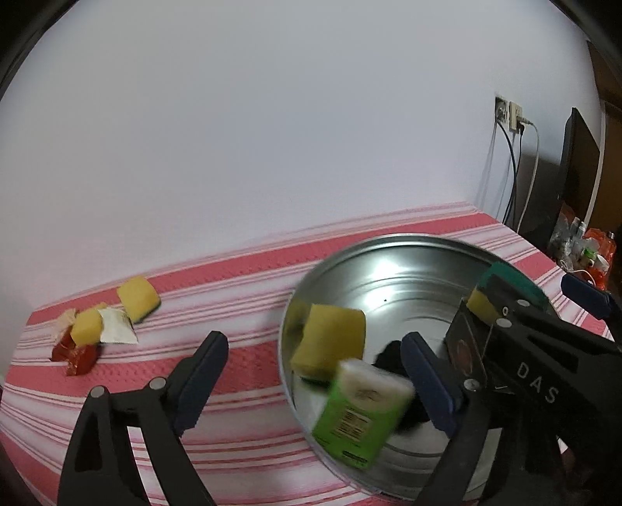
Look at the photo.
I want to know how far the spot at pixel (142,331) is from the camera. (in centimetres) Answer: 24.4cm
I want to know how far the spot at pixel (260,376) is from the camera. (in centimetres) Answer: 20.1cm
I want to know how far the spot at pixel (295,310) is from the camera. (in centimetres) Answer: 18.9cm
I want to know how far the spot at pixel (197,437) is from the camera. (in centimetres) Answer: 14.9cm
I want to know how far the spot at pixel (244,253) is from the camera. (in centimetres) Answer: 36.7cm
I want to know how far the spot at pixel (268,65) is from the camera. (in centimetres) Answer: 24.2cm
